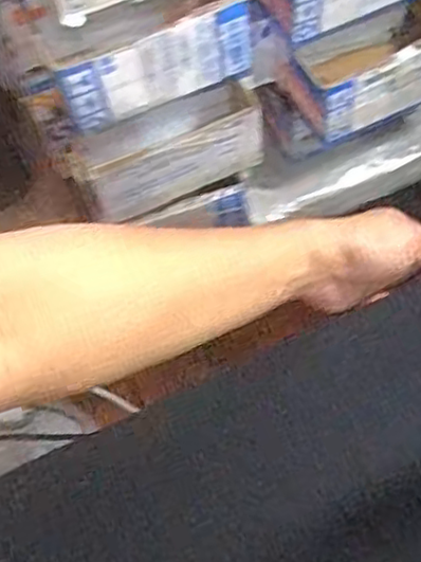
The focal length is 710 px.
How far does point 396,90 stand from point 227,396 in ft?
1.018

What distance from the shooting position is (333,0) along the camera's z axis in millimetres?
556

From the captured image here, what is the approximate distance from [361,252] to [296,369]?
0.097 metres

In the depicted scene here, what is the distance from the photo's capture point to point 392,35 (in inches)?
26.26

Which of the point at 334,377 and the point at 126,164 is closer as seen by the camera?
the point at 334,377

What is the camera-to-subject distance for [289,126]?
0.678 m

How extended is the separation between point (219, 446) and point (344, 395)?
0.307 feet

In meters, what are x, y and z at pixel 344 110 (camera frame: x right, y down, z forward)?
(0.115, -0.146, 0.595)

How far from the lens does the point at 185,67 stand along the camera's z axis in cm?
52.9

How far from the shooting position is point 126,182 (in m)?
0.564

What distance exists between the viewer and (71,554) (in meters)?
0.475

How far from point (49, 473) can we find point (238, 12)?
35.4cm

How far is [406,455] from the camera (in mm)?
481

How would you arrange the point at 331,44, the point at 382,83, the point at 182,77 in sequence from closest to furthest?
the point at 182,77
the point at 382,83
the point at 331,44

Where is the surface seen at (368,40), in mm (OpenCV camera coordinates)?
(153, -232, 665)

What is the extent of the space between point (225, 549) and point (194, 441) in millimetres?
72

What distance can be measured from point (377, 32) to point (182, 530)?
0.476 metres

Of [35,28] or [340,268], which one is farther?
[35,28]

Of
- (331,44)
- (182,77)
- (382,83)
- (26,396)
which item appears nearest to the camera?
(26,396)

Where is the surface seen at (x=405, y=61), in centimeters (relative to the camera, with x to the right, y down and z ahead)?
(16.6, -18.6, 58.5)

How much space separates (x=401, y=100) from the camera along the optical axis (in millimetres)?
624

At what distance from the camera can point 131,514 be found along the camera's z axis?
19.05 inches

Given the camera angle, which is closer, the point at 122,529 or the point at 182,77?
the point at 122,529
